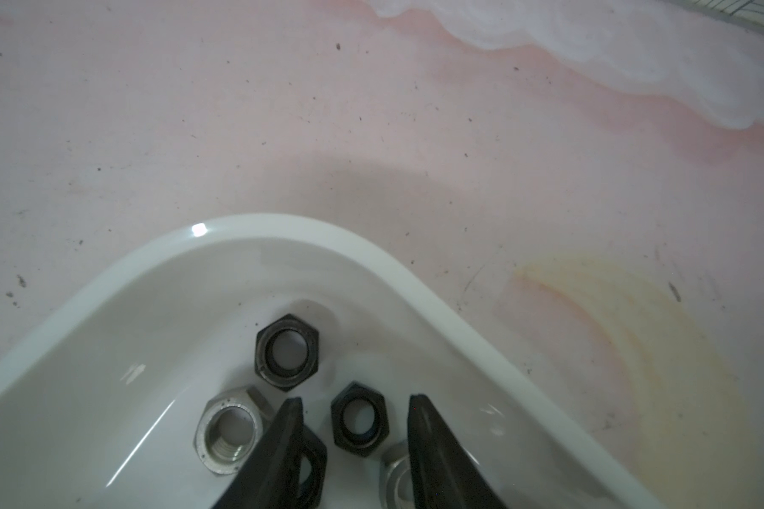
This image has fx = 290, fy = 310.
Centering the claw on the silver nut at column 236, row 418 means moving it 4.4cm to the left and 1.2cm down.
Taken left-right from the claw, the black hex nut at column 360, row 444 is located 0.3cm to the right.
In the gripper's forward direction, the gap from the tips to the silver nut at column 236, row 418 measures 0.6cm.
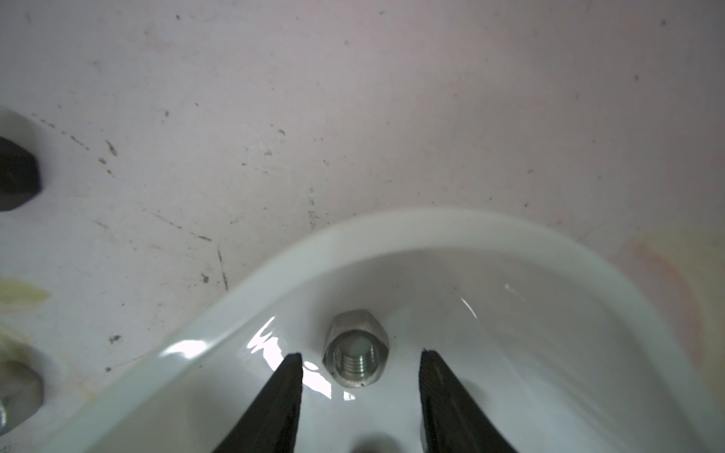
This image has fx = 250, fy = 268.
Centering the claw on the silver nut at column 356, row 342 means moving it 0.2cm to the left and 0.7cm up.
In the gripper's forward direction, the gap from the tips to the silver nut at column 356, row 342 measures 0.5cm.
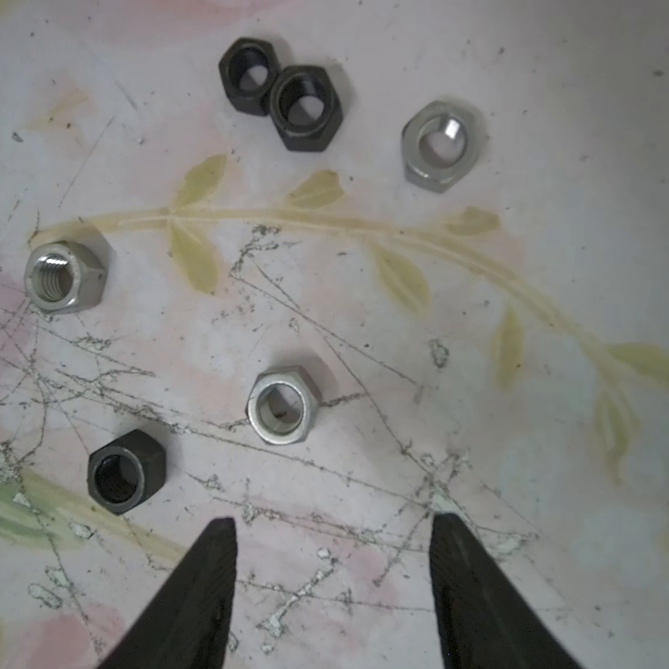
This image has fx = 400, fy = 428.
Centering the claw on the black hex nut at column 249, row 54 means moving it 3.0cm to the left and 10.1cm up.
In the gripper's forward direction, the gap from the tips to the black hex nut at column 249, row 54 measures 10.6cm.
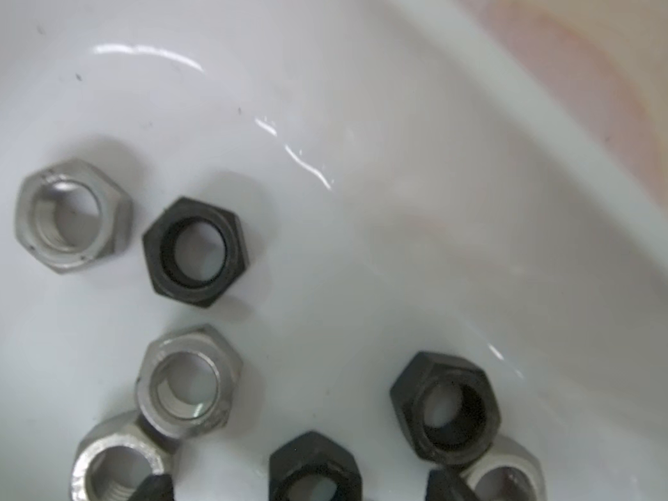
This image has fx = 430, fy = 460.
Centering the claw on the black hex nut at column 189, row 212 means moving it 2.7cm to the left and 4.9cm up.
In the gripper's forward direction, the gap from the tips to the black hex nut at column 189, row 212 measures 3.6cm.
